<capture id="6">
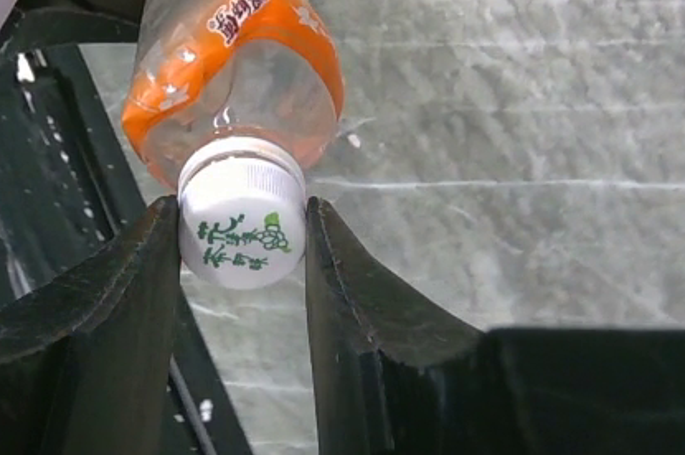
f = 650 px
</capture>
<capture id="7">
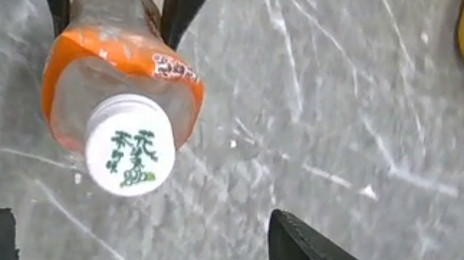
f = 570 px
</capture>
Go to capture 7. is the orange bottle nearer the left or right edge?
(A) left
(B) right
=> A
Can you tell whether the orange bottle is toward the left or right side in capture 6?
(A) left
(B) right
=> A
